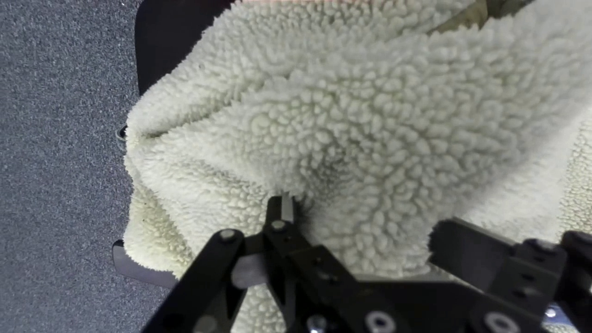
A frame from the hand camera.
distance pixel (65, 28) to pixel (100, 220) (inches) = 35.0
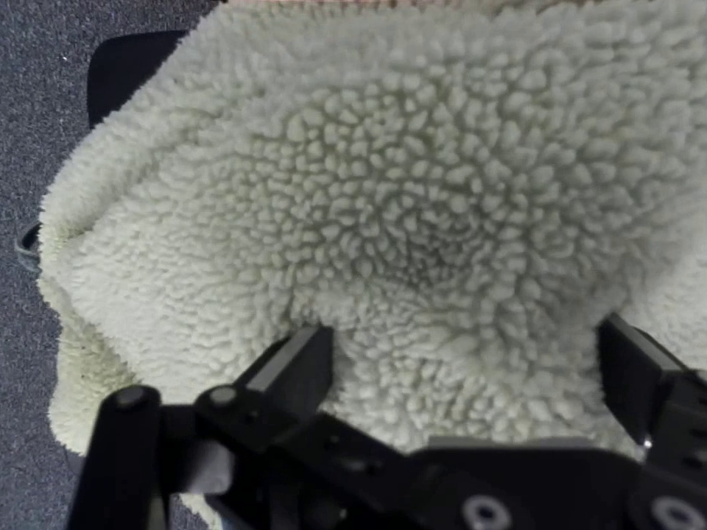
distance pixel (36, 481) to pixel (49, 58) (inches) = 52.5
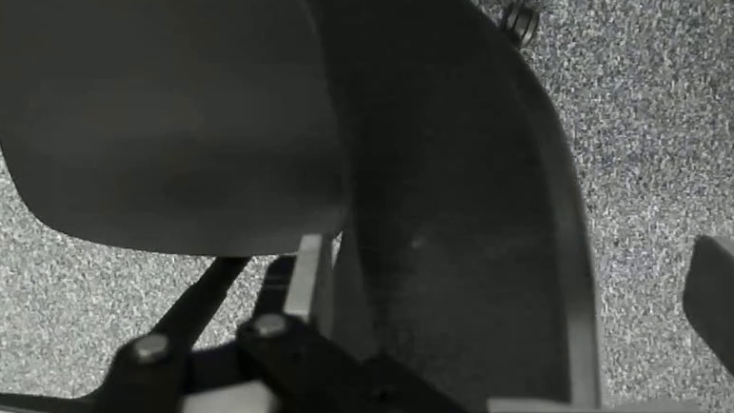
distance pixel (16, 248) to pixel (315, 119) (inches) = 43.9
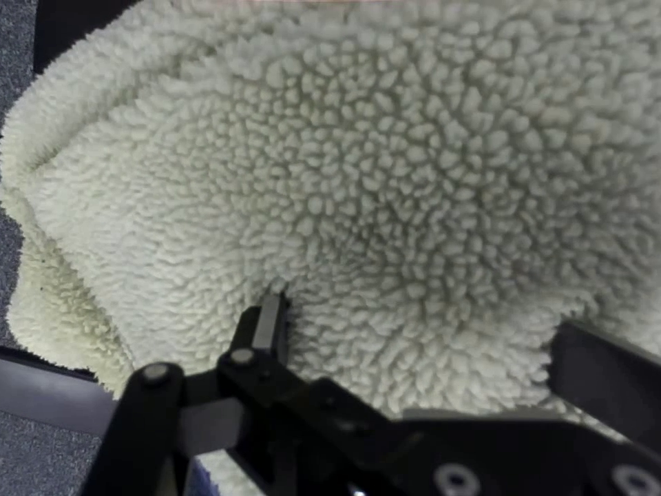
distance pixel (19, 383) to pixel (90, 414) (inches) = 3.5
